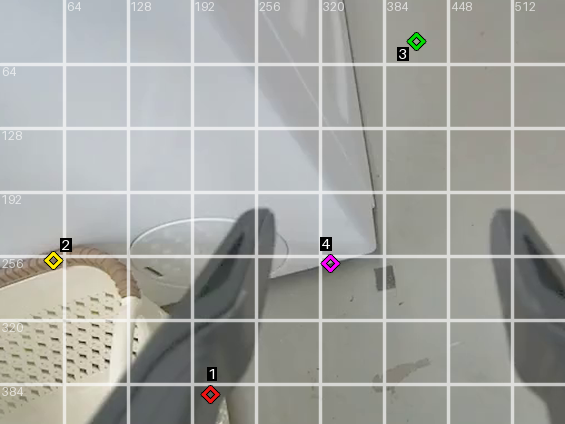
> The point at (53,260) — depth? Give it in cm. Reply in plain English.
38.8 centimetres, roughly.
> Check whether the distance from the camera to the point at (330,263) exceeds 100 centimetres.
no
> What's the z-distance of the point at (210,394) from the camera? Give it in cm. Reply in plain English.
7.8 centimetres from the camera.
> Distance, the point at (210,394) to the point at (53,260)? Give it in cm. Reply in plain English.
About 34.1 centimetres, straight-line.
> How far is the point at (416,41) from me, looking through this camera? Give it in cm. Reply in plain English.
The camera is 56.3 centimetres from the point at (416,41).
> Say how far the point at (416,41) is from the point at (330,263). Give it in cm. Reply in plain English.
roughly 26.4 centimetres
